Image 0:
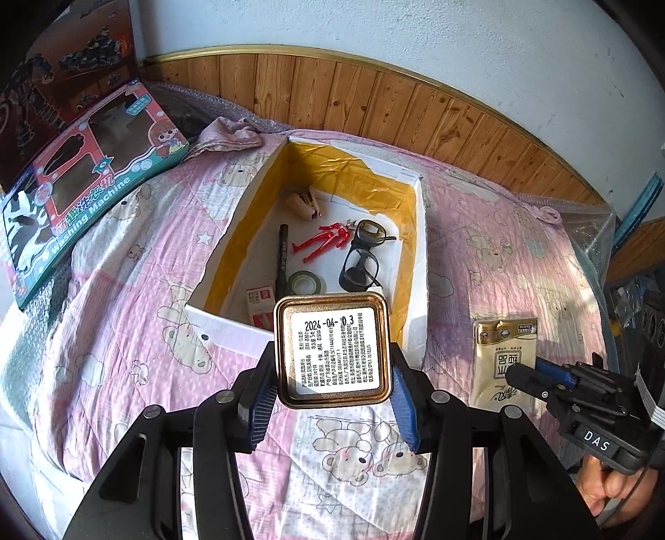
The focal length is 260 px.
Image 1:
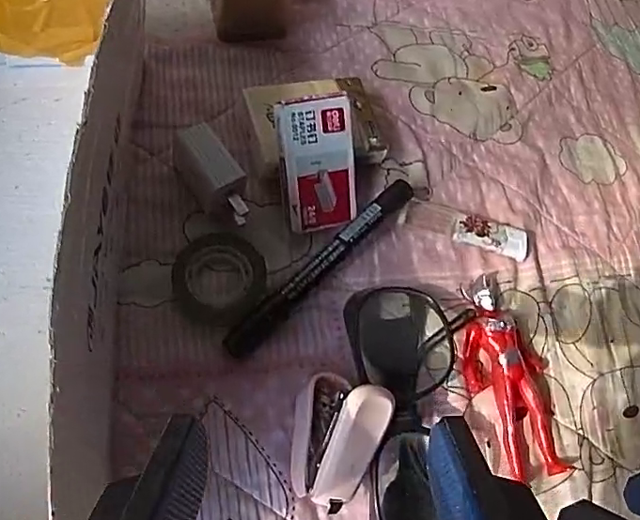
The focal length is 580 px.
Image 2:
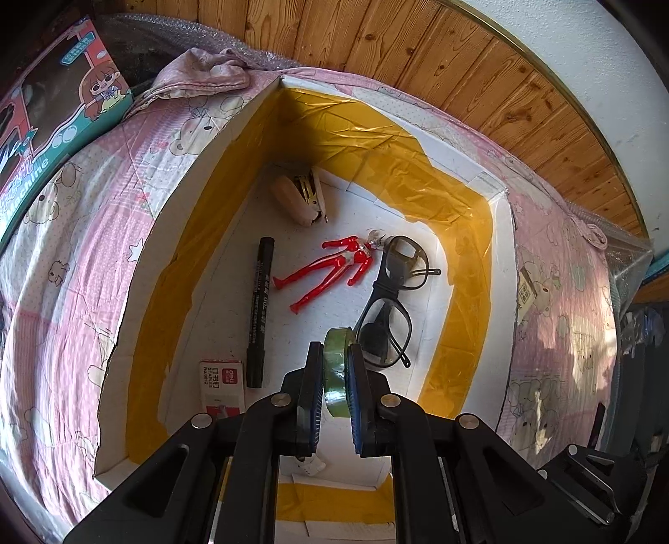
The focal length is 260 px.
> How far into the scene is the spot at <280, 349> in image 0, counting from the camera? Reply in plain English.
That's 9.9 centimeters.
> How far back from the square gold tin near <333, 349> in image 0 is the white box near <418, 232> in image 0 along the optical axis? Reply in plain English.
I'd say 22.6 centimeters.
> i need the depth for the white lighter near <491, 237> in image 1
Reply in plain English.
Estimated at 33.1 centimeters.
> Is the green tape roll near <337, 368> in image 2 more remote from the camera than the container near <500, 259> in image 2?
No.
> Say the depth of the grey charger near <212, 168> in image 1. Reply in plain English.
Estimated at 29.2 centimeters.
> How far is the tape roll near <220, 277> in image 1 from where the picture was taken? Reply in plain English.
Approximately 29.6 centimeters.
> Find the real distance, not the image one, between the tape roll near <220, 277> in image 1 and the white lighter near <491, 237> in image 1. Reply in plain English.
Looks like 15.9 centimeters.
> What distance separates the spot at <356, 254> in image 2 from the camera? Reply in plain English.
24.6 centimeters, roughly.
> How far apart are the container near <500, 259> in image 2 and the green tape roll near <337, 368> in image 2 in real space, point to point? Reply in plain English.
Close to 16.4 centimeters.
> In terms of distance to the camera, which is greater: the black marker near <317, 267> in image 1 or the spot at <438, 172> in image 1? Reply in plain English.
I think the spot at <438, 172> in image 1.
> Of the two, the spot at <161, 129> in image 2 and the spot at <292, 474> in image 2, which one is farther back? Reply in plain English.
The spot at <161, 129> in image 2 is further away.
